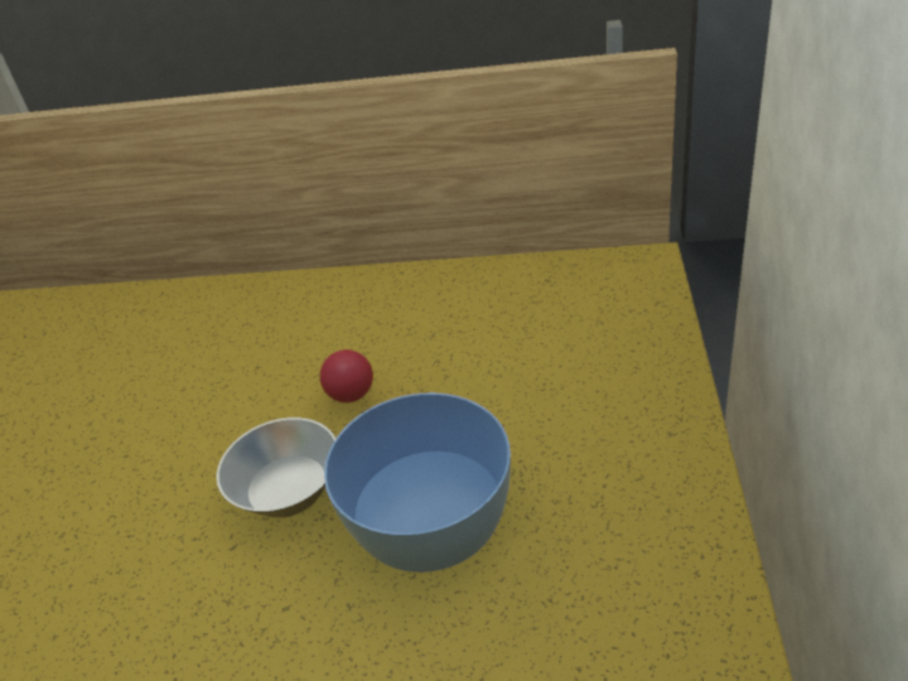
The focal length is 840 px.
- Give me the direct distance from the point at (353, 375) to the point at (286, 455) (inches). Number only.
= 4.1
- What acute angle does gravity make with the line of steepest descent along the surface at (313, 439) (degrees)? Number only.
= 30
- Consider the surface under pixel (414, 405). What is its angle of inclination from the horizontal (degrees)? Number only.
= 86
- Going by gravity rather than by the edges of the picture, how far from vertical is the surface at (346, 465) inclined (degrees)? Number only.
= 10
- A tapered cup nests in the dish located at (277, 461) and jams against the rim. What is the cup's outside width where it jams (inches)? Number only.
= 4.4
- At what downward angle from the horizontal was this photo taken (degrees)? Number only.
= 39
